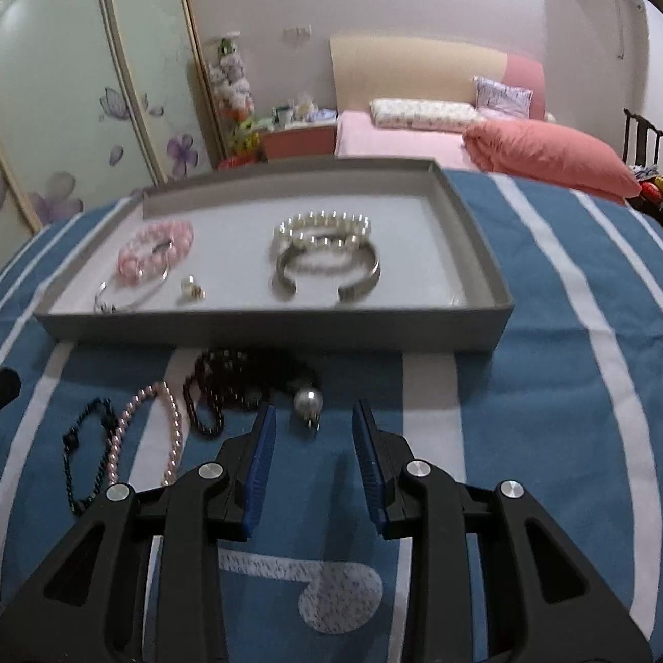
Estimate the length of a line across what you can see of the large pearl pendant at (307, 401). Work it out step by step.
Real span ≈ 1.5 cm
Endpoints: (304, 420), (311, 387)
Apparent span = √((311 - 304)² + (420 - 387)²) = 34 px
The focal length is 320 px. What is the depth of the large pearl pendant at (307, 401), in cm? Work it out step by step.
Depth = focal length · real span / apparent span = 320 · 1.5 / 34 = 14.1 cm
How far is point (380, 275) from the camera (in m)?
0.198
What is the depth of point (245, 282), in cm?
21.0
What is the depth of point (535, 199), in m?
0.264
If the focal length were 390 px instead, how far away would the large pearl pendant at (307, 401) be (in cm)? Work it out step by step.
Depth = focal length · real span / apparent span = 390 · 1.5 / 34 = 17.2 cm
